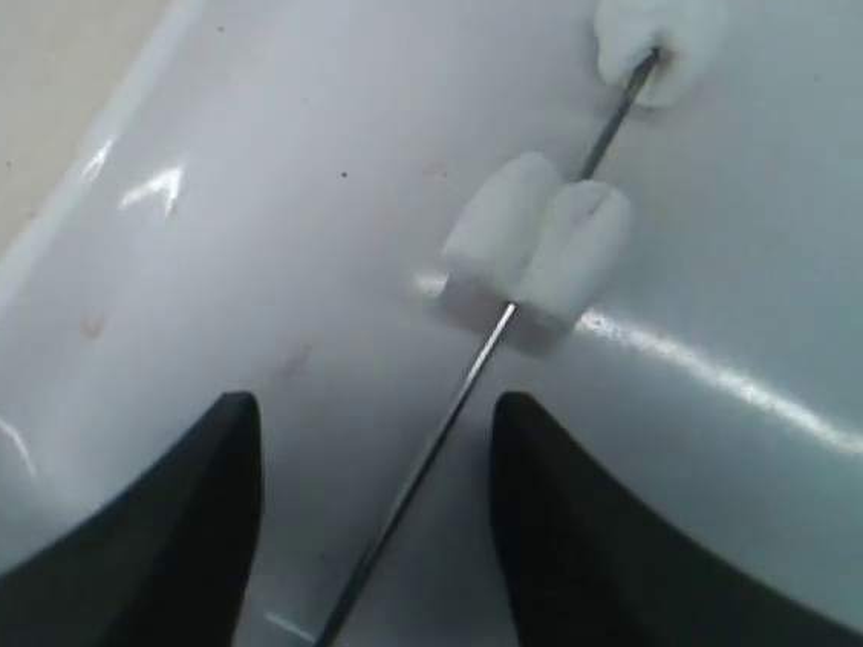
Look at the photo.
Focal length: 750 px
Q1. If the frame stays fixed, which way must the picture move to put the white tray @ (242, 228) in the centre, right or left?
A: right
B: left
A1. A: right

Q2. For the part of the white tray @ (242, 228) to be deleted by the crop, which half of the frame should be trimmed off, right or left?
A: left
B: right
A2. A: left

